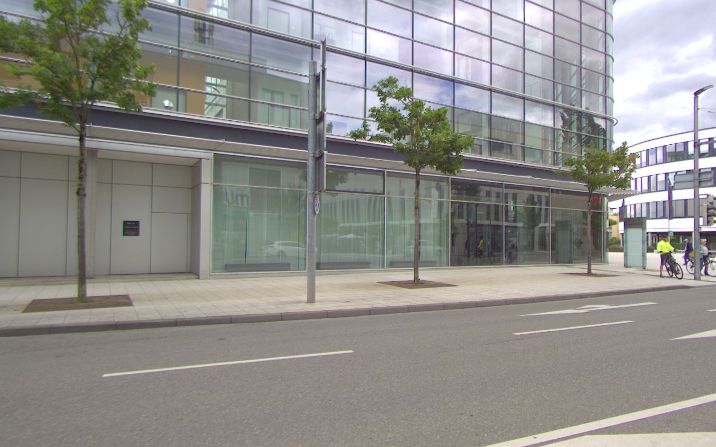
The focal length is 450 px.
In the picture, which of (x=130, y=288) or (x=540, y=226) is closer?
(x=130, y=288)

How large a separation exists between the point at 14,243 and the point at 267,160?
8461 mm

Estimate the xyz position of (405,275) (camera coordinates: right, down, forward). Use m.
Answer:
(1.72, 1.80, 16.11)

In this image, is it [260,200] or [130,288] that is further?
[260,200]

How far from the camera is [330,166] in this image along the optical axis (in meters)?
18.5

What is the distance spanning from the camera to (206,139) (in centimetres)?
1444

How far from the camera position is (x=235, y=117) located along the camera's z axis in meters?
15.6

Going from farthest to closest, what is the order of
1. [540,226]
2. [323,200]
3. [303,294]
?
[540,226] > [323,200] > [303,294]

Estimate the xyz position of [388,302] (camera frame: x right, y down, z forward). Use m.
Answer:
(0.70, 1.74, 10.23)

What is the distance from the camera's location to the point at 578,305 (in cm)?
1040

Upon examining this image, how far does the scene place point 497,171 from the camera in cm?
2046

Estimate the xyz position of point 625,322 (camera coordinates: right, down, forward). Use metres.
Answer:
(4.79, 1.71, 7.99)

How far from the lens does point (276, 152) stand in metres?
16.6

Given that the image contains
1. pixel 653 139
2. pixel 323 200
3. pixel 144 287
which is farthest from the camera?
pixel 653 139

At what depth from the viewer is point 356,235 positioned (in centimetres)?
1888

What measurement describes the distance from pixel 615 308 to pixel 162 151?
1501 centimetres

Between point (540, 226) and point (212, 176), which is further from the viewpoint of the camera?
point (540, 226)

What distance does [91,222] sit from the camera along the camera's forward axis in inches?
573

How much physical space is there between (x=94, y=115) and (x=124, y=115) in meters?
0.82

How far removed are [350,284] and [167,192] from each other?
26.5 feet

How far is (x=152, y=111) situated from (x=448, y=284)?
35.7ft

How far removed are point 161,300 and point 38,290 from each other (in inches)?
145

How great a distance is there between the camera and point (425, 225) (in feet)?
68.2
